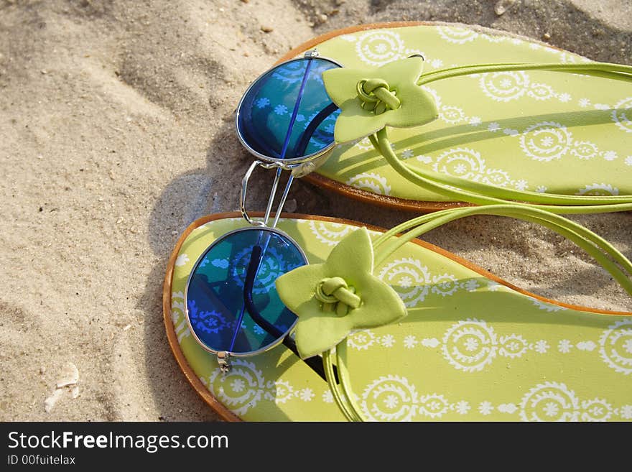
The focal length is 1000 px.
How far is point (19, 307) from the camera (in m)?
0.418
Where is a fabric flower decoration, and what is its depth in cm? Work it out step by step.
Pixel: (338, 297)
Edges: (296, 325), (371, 272)
Apparent size = √((371 − 296)² + (325 − 272)²) = 92 px
Physical size ≈ 3.4 cm
Distance = focal length × physical size ÷ apparent size = 1000 × 3.4 ÷ 92 = 37.0 cm
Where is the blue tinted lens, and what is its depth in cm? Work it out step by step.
Pixel: (230, 297)
Edges: (215, 350), (268, 229)
Apparent size = √((268 − 215)² + (350 − 229)²) = 132 px
Physical size ≈ 5.3 cm
Distance = focal length × physical size ÷ apparent size = 1000 × 5.3 ÷ 132 = 40.2 cm
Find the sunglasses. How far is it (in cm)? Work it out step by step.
Pixel: (259, 246)
Edges: (225, 370), (305, 54)
Apparent size = √((305 − 225)² + (370 − 54)²) = 326 px
Physical size ≈ 13.4 cm
Distance = focal length × physical size ÷ apparent size = 1000 × 13.4 ÷ 326 = 41.1 cm
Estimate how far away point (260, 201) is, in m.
0.452
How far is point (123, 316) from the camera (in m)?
0.420
